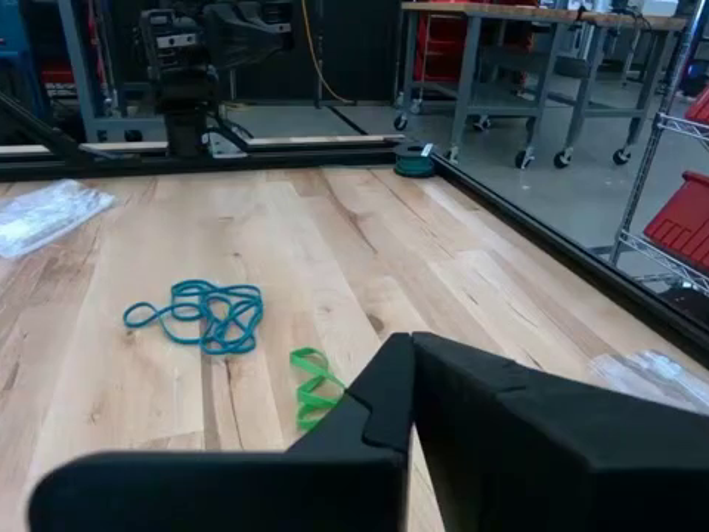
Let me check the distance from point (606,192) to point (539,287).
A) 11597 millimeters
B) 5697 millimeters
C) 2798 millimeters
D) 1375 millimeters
C) 2798 millimeters
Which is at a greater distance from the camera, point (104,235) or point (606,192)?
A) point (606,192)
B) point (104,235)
A) point (606,192)
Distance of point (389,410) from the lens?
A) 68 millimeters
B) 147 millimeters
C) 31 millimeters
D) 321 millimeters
A) 68 millimeters
